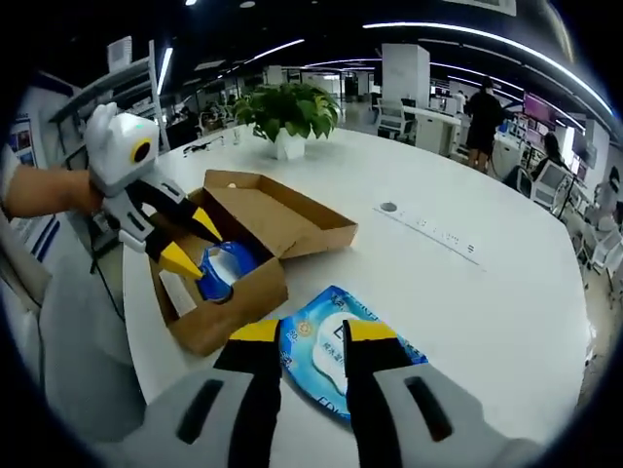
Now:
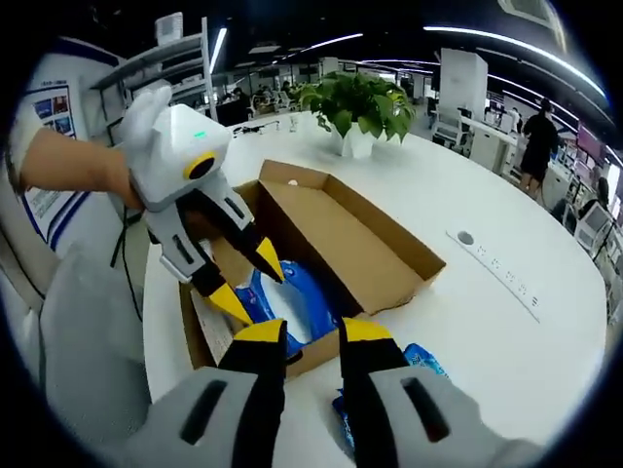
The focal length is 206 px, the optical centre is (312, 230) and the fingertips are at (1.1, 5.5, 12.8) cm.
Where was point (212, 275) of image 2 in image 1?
[161, 236]
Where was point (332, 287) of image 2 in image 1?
[257, 249]
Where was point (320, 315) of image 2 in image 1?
[249, 268]
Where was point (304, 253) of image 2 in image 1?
[239, 233]
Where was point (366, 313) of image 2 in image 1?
[275, 257]
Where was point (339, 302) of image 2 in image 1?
[263, 258]
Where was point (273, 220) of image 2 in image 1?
[215, 215]
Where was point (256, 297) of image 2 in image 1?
[207, 270]
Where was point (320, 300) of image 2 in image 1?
[250, 259]
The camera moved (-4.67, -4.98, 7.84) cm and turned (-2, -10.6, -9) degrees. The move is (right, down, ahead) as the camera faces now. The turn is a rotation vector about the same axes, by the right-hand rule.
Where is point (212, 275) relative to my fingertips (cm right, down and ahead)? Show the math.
Same point in image 1: (161, 236)
Lens distortion: too large to triangulate
Depth ≈ 15.3 cm
Right of the camera ≈ -8.2 cm
Down from the camera ≈ 3.7 cm
Offset = (right, down, depth) - fingertips = (-8.2, 3.7, 15.3) - (1.1, 5.5, 12.8) = (-9.3, -1.8, 2.5) cm
If I closed now, would that point be between the fingertips? no
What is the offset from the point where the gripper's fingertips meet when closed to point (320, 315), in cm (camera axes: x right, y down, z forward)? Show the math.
Same point in image 1: (249, 268)
Lens distortion: small
Corrected for the turn = (249, 268) rotated by (2, 10.6, 9) degrees = (285, 252)
Parallax in y = 252 - 315 = -63 px
Pixels from centre = 252 - 230 = 22 px
Depth = (focal length × move down - pixels from centre × move ahead) / parallax = (206 × (-4.98) - 22 × 7.84) / (-63) = (-1025.88 - 172.48) / (-63) = -1198.36 / (-63) = 19.0 cm
Right of the camera ≈ 0.8 cm
Down from the camera ≈ 8.3 cm
Offset = (right, down, depth) - fingertips = (0.8, 8.3, 19.0) - (1.1, 5.5, 12.8) = (-0.3, 2.8, 6.2) cm
If I closed now, would that point be between the fingertips? no
